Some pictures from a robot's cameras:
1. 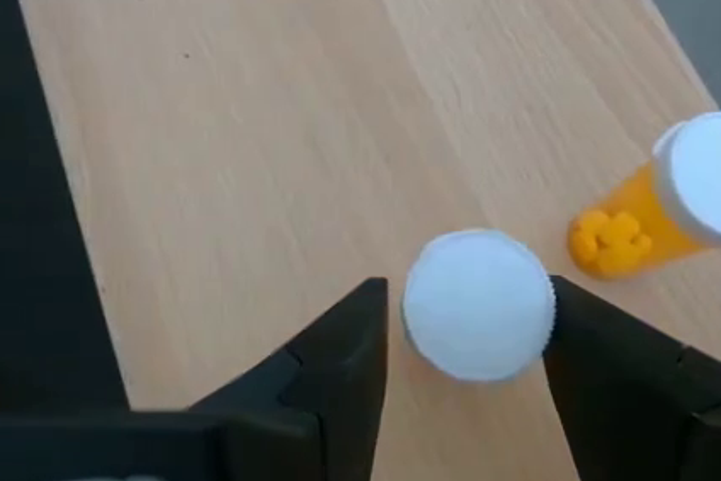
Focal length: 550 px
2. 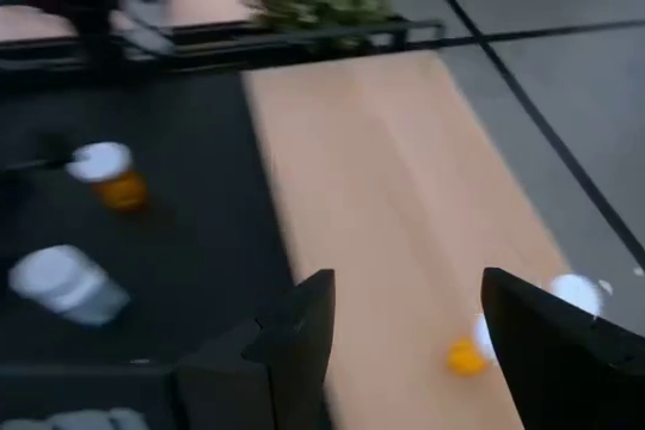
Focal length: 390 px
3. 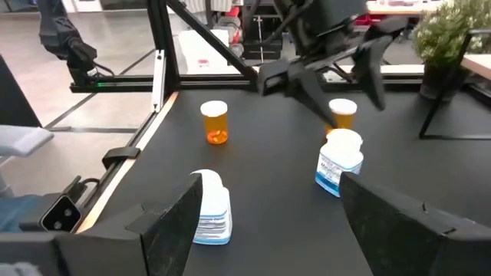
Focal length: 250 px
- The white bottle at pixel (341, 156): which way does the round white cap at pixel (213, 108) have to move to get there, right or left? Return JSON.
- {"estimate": "right"}
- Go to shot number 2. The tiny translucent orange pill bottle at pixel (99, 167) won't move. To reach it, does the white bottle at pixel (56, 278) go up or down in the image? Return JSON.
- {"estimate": "up"}
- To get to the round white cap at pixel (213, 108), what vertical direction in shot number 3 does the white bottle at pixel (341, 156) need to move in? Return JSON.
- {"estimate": "up"}
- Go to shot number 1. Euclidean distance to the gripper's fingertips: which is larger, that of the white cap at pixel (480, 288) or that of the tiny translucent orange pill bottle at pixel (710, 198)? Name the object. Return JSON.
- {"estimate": "tiny translucent orange pill bottle"}
